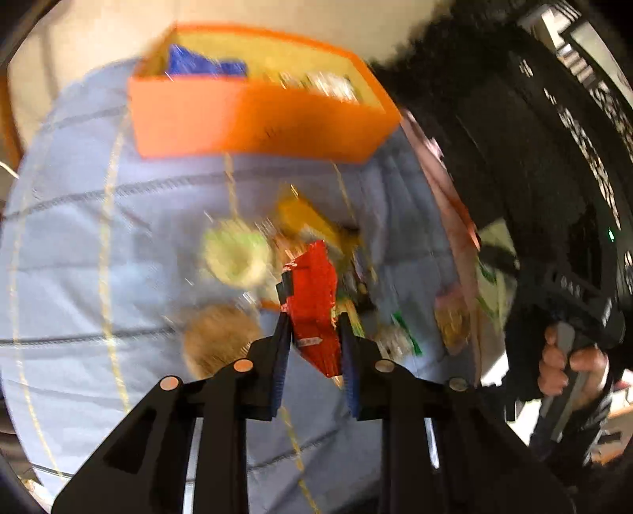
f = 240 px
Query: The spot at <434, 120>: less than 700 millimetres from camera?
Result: Yes
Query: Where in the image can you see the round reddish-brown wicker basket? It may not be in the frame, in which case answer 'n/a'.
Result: n/a
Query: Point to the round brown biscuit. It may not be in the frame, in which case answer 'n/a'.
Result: <222, 336>
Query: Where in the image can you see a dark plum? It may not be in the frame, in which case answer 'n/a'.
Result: n/a
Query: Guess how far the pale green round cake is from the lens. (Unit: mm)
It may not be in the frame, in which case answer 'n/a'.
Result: Approximately 218 millimetres
